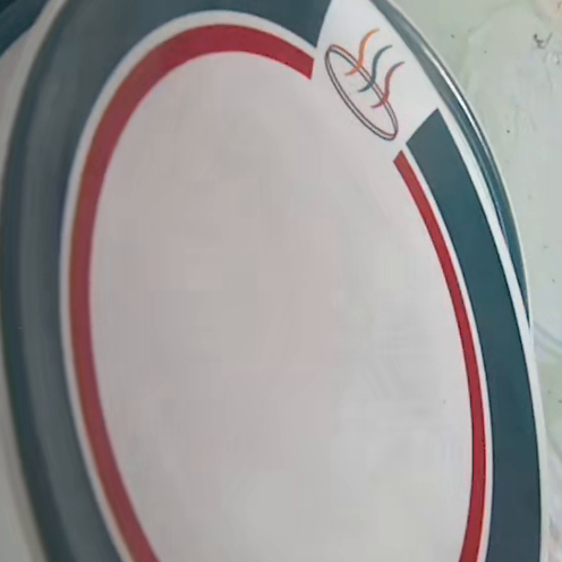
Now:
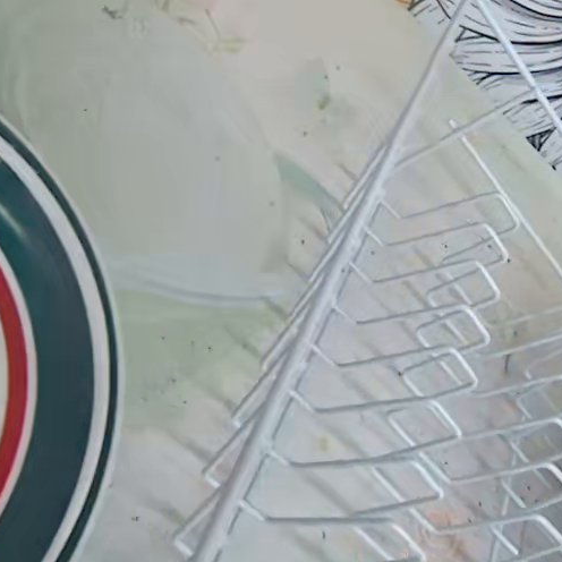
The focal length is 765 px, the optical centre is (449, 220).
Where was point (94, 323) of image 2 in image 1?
[530, 360]
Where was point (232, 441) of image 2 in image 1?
out of view
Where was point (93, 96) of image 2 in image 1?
[516, 120]
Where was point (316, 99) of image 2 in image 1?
out of view
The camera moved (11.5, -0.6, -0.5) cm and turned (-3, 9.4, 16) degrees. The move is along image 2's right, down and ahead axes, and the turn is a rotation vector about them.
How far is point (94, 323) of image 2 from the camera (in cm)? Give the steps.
Same point in image 1: (530, 360)
Lens distortion: small, but non-square pixels can throw off triangulation
Estimated depth: about 26.0 cm
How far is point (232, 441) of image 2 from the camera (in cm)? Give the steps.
Same point in image 1: out of view, so can't triangulate
Estimated depth: about 32.6 cm
